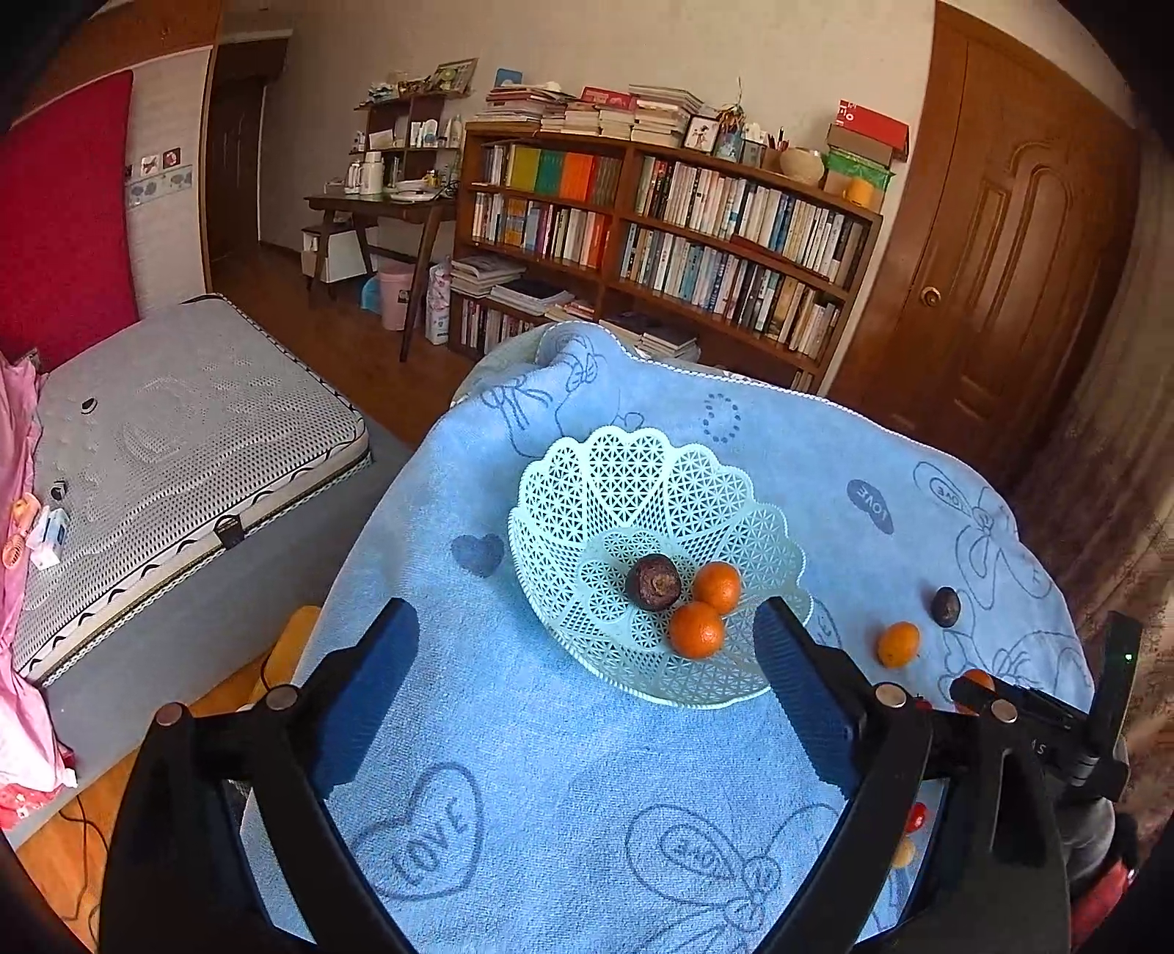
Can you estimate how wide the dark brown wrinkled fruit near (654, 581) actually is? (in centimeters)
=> 3.8 centimeters, roughly.
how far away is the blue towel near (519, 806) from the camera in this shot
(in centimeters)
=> 18.8 centimeters, roughly.
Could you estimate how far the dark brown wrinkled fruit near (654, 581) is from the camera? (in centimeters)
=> 29.3 centimeters, roughly.
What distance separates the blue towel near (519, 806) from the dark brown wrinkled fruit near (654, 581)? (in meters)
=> Looks like 0.167 meters.
